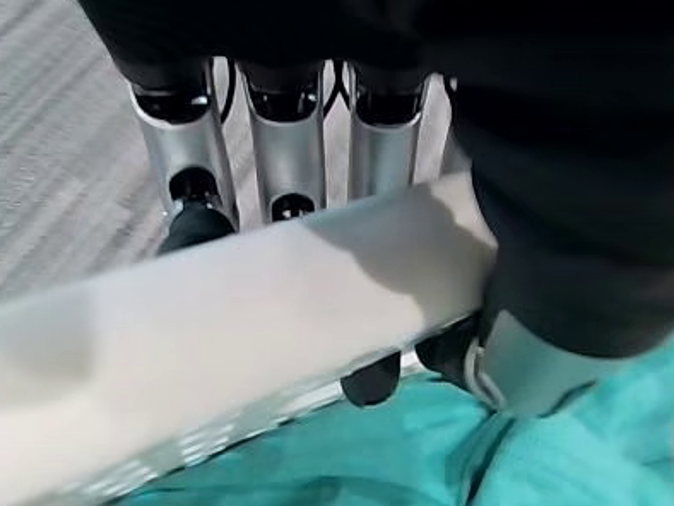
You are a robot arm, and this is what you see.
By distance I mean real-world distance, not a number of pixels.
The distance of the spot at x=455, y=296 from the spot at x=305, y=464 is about 0.11 m.
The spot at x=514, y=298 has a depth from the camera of 0.07 m.
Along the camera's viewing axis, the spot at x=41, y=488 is 0.06 m out.
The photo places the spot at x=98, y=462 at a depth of 0.06 m.
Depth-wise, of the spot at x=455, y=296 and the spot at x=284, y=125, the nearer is the spot at x=455, y=296.
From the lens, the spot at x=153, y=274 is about 0.06 m away.
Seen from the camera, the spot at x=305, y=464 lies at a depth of 0.16 m.
